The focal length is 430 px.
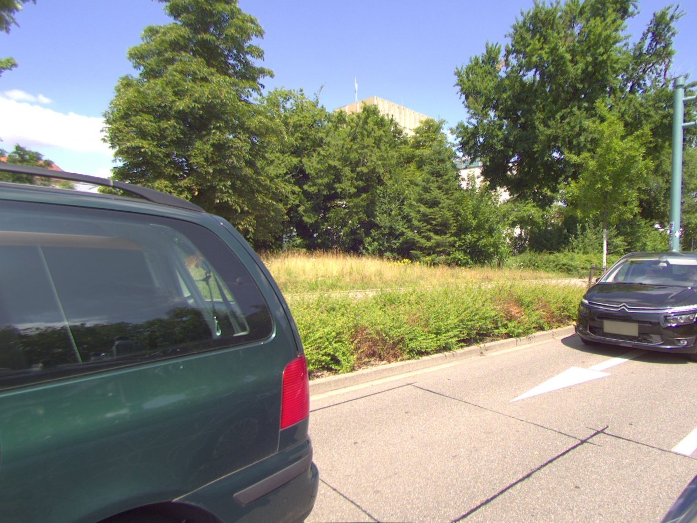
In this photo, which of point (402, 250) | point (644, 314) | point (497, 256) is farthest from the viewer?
point (402, 250)

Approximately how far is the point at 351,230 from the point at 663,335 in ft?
75.9

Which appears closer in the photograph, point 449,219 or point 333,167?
point 449,219

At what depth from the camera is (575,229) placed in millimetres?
28157

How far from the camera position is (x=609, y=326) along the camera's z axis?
652 cm

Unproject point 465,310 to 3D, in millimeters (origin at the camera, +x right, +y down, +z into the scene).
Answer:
(1860, 737, 6706)

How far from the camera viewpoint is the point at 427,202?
959 inches

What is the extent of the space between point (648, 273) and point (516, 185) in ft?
92.9

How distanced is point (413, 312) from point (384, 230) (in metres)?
19.4

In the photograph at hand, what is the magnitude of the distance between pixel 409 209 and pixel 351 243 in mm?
5446

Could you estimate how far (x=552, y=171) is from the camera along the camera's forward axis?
109ft

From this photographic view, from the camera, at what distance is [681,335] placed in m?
5.86

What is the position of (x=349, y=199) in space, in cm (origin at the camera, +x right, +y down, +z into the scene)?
(12, -326, 2366)

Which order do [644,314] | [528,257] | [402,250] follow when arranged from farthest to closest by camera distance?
[402,250] > [528,257] > [644,314]

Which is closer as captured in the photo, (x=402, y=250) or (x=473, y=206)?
(x=473, y=206)

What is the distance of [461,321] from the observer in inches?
262

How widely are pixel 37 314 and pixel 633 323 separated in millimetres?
7084

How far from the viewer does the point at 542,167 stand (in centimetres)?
2895

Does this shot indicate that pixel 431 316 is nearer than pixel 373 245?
Yes

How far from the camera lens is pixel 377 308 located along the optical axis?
233 inches

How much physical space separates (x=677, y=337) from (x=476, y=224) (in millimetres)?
16353

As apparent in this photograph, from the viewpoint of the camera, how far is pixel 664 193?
111 feet

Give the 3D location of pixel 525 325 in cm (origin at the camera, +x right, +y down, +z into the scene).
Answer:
(314, 108, 752)
